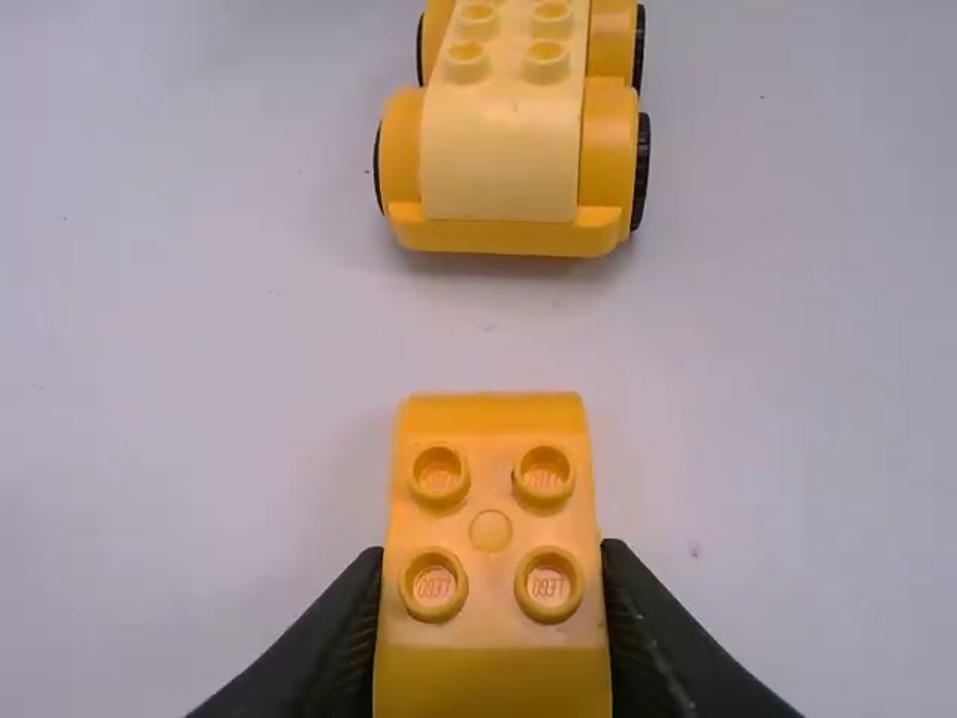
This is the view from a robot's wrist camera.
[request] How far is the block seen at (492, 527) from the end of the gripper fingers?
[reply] Something like 1.2 centimeters.
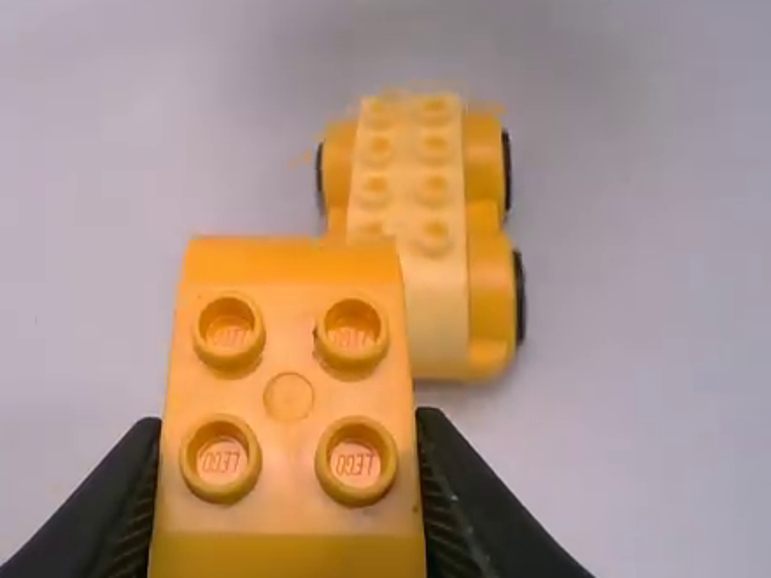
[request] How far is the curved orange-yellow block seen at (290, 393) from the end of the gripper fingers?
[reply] Something like 1.3 centimeters.
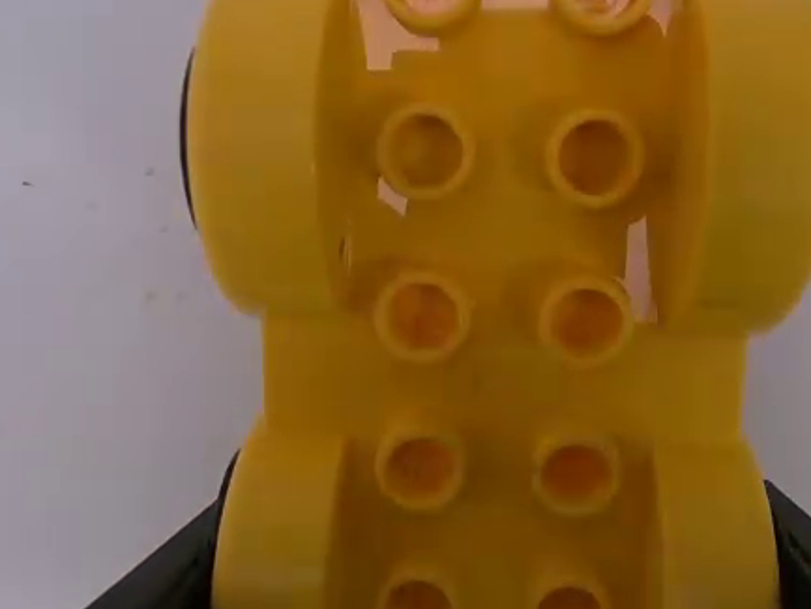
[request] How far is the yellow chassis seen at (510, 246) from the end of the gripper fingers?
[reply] Something like 4.2 centimeters.
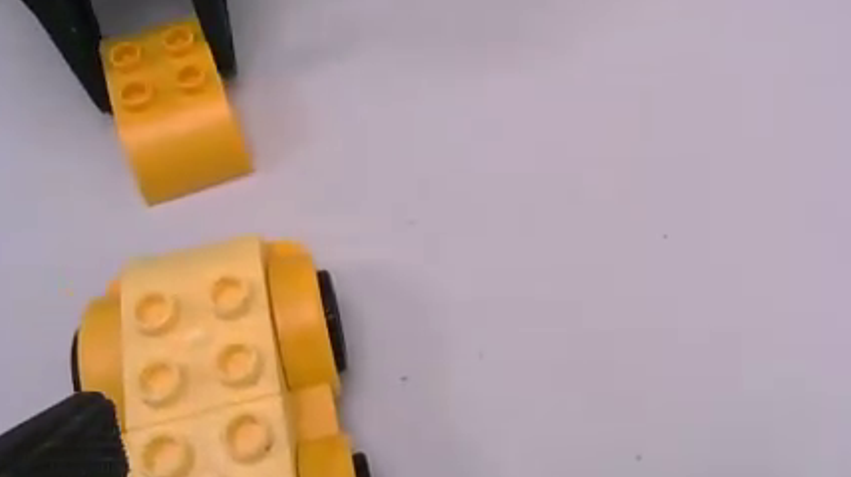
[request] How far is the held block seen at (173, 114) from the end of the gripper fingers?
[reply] Something like 16.8 centimeters.
